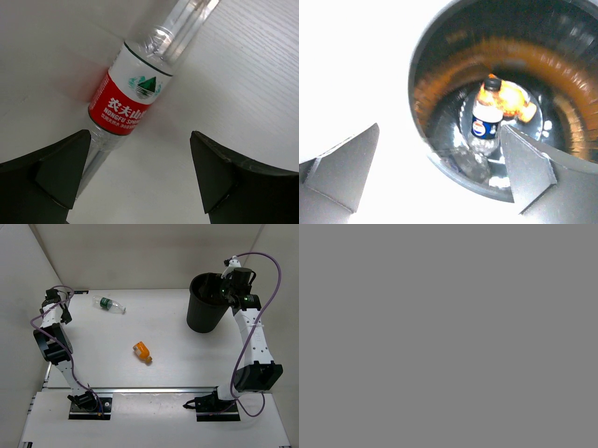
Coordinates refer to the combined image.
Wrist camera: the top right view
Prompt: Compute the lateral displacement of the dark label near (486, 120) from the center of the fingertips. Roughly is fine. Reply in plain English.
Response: Roughly 8 centimetres right for the dark label near (486, 120).

